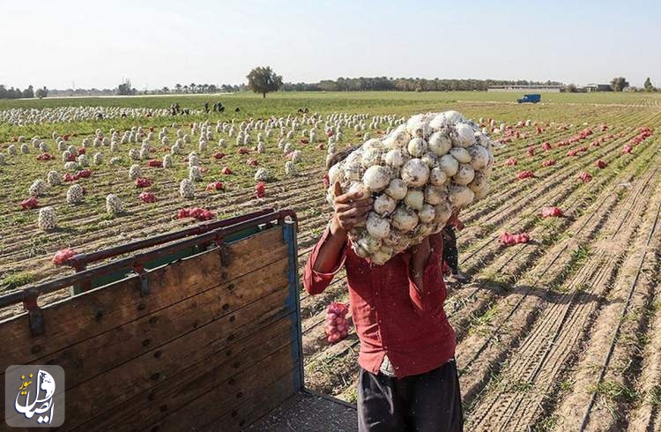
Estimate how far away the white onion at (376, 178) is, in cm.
313.7
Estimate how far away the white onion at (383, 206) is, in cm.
314.6
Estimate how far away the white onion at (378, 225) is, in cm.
309.8
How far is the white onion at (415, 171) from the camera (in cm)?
314.6
